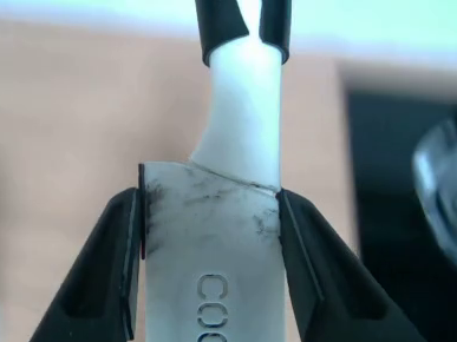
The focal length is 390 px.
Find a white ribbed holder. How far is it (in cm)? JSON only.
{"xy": [215, 271], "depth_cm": 13.6}
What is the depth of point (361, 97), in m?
0.531
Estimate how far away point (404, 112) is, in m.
0.515
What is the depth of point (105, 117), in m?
0.510
